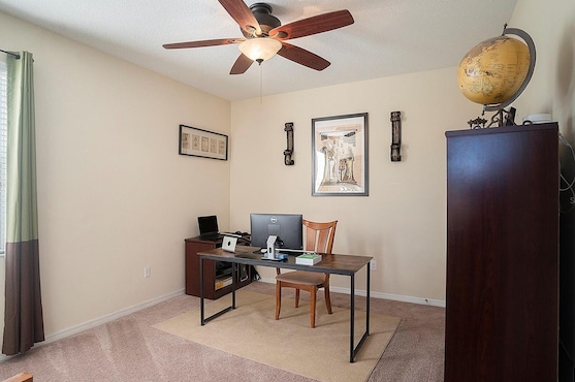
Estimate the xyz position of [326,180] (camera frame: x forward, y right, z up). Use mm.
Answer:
(4290, 496, 135)

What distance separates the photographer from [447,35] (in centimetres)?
293

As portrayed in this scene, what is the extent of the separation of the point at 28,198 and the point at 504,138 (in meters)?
3.06

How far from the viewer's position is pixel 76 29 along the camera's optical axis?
2742mm

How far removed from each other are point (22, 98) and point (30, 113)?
111 mm

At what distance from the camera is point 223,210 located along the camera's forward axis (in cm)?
484

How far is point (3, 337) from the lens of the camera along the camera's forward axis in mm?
2378

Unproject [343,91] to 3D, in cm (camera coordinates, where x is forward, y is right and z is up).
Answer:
(422, 69, 124)

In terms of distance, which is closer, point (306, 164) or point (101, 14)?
point (101, 14)

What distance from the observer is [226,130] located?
491cm

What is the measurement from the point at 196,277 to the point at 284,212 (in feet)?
4.66

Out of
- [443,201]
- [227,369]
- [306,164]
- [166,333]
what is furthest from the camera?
[306,164]

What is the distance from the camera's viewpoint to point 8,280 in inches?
92.9

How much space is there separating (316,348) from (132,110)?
2.93m

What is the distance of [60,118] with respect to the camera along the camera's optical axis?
2.83m

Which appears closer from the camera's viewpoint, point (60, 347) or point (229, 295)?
point (60, 347)

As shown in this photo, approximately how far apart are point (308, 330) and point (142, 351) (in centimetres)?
139

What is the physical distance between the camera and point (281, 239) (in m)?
2.87

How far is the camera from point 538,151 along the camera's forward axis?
54.7 inches

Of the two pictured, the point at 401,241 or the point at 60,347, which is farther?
the point at 401,241

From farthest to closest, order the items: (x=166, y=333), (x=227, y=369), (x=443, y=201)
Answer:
1. (x=443, y=201)
2. (x=166, y=333)
3. (x=227, y=369)

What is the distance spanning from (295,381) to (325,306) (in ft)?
4.92

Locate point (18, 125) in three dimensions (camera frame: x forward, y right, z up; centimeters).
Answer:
(242, -200, 48)
